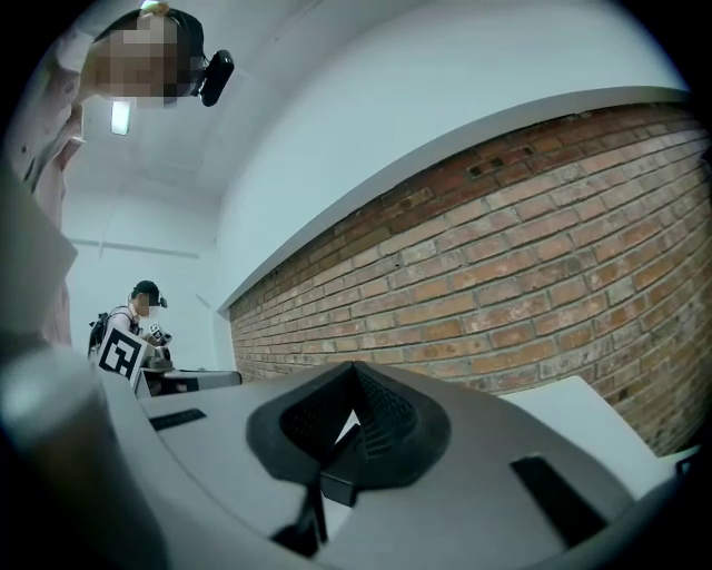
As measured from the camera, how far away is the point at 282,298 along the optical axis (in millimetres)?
913

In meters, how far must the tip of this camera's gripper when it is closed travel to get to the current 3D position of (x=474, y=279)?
0.42

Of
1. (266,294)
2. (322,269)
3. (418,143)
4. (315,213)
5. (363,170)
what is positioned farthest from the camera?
(266,294)

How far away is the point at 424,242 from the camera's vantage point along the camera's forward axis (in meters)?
0.48

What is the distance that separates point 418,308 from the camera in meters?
0.47

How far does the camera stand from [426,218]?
474 millimetres

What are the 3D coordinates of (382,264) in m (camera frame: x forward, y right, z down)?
(0.556, 0.079, -0.055)

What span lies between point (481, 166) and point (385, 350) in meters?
0.65

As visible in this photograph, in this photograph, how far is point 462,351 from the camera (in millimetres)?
390

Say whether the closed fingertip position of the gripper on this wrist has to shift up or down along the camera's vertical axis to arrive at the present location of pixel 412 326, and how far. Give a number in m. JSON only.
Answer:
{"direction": "down", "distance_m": 0.084}

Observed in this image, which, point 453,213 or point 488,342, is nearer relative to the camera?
point 488,342

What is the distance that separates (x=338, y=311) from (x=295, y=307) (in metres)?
0.30

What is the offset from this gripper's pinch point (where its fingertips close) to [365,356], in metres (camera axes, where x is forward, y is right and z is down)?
(0.457, 0.032, 0.216)

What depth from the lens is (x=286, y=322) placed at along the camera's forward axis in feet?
2.86

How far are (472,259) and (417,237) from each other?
0.17 metres

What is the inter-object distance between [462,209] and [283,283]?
91.1 centimetres

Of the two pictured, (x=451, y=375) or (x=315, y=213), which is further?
(x=315, y=213)

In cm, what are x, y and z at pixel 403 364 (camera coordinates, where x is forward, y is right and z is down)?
(48.2, 14.0, 26.1)

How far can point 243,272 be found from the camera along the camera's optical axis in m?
0.97

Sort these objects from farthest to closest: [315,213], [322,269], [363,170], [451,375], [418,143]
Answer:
[322,269], [315,213], [363,170], [451,375], [418,143]

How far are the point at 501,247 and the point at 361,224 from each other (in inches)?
18.27

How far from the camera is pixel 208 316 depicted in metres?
1.45

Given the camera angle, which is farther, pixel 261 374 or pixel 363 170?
pixel 261 374

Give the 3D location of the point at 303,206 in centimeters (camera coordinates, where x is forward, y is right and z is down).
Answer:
(61.0, -21.7, -29.2)

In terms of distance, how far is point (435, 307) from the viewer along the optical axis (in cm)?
44.5

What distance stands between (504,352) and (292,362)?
0.92 m

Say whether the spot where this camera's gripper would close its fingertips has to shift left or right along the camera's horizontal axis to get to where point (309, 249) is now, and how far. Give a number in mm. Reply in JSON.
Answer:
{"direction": "left", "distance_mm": 229}
